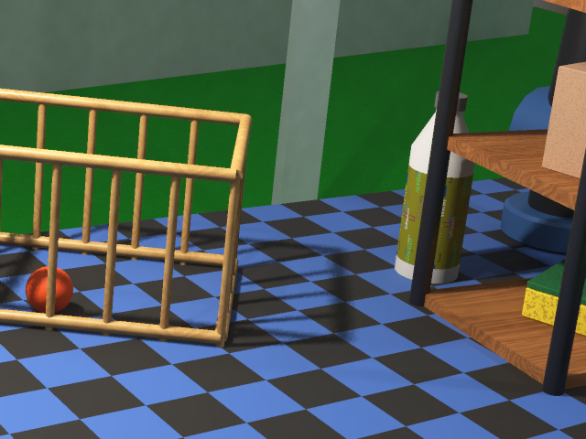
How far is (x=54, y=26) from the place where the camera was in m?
4.343

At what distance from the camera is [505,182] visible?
1.652 metres

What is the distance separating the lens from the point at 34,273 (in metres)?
1.105

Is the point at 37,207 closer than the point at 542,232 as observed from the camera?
Yes

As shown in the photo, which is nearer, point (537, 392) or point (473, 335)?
point (537, 392)

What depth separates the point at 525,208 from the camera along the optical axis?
1.431m

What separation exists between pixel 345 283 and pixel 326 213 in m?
0.209

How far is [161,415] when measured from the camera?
0.963 m

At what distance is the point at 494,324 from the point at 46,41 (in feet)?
11.113

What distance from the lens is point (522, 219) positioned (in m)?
1.413

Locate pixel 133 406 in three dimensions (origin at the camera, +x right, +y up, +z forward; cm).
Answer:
(-11.8, -13.8, 97.2)

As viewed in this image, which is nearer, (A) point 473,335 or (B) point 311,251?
(A) point 473,335

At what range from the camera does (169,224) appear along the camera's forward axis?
41.51 inches

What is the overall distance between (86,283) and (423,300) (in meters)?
0.309

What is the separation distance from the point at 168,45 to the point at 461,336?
12.163 feet

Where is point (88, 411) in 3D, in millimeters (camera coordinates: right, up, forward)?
(-149, -139, 958)

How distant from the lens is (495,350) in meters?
1.135
